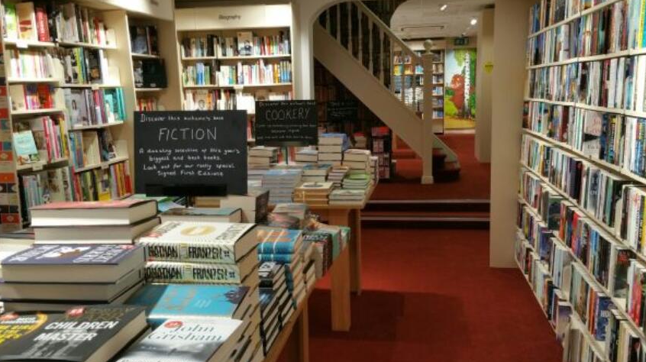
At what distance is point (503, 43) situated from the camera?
15.4 feet

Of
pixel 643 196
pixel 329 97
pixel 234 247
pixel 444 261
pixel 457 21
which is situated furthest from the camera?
pixel 457 21

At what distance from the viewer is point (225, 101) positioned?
7132mm

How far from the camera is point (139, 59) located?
20.8 ft

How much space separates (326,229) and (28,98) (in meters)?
2.70

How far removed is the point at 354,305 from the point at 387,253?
1.44 meters

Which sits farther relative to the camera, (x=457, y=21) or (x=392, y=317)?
(x=457, y=21)

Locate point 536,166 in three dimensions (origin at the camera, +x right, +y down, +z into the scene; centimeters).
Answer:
(163, -11, 427)

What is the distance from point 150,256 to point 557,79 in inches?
121

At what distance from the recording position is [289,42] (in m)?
6.99

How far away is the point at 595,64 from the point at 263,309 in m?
2.28

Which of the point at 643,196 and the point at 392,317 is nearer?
the point at 643,196

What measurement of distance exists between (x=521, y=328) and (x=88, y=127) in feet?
12.6

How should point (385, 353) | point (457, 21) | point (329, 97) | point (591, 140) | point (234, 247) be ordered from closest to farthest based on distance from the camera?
point (234, 247) < point (591, 140) < point (385, 353) < point (329, 97) < point (457, 21)

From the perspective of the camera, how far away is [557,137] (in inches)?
146

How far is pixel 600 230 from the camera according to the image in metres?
2.83

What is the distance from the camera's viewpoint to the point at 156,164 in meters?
2.37

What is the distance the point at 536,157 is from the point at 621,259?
1.85m

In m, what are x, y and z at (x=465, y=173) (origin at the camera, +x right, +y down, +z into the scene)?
(2.38, -0.12, 9.37)

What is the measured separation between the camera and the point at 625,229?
8.13 feet

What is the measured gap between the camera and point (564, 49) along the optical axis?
11.5ft

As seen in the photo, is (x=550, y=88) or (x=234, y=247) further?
(x=550, y=88)

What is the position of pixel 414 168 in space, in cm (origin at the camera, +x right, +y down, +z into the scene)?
(165, -23, 1013)
